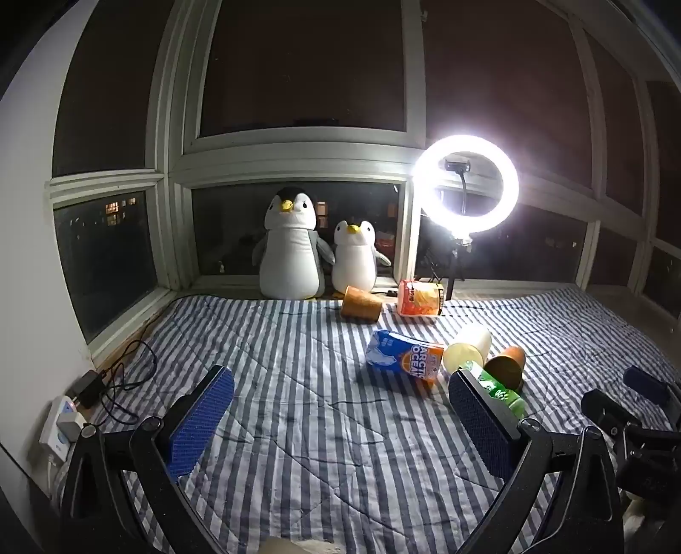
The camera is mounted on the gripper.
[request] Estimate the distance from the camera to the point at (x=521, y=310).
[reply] ~64.1 cm
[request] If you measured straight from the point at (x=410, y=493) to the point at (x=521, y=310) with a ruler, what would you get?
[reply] ~63.7 cm
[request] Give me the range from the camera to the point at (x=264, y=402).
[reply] ~35.8 cm
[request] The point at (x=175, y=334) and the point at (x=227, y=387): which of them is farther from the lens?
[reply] the point at (x=175, y=334)
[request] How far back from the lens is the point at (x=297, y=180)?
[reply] ~68.9 cm
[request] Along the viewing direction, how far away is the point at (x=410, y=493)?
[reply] ~22.7 cm
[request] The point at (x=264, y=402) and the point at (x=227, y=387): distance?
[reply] ~29.3 cm
